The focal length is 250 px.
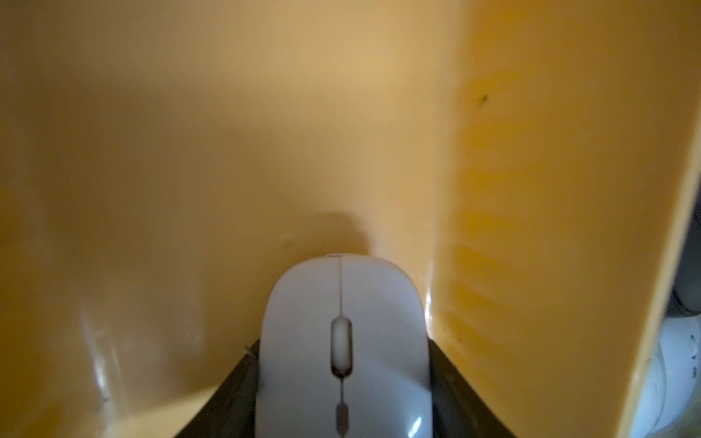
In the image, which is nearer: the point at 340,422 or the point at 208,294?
the point at 340,422

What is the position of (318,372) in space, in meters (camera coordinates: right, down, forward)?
(-0.009, 0.043, 0.072)

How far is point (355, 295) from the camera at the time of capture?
78mm

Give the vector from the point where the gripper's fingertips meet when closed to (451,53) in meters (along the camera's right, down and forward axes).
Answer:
(0.041, -0.110, 0.002)

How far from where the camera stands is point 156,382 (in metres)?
0.091

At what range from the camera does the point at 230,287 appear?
92 mm

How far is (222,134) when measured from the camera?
8.2 centimetres

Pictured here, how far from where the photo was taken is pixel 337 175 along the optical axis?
0.095 m

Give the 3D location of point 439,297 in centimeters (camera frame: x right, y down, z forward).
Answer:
(4.3, 3.7, 11.7)

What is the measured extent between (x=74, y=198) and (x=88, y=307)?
1.32 inches

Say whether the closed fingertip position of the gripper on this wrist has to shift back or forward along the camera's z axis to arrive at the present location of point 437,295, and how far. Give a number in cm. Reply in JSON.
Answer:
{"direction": "forward", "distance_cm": 2.2}

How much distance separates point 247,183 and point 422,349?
7.7cm

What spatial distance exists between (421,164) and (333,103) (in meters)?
0.043

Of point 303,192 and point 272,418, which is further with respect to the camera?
point 303,192

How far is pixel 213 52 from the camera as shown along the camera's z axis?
0.251ft

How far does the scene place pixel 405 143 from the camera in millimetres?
100

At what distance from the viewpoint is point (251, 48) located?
79 millimetres

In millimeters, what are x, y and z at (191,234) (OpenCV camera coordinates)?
(-54, 6, 85)

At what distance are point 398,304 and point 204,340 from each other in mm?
74

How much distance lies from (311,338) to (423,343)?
0.112ft

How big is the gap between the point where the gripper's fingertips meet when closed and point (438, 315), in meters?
0.049

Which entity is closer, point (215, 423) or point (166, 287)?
point (215, 423)

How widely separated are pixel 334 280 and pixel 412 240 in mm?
47

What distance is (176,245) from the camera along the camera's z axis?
84mm

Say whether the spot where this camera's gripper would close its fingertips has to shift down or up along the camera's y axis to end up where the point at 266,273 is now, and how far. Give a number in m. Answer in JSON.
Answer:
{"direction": "up", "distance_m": 0.029}
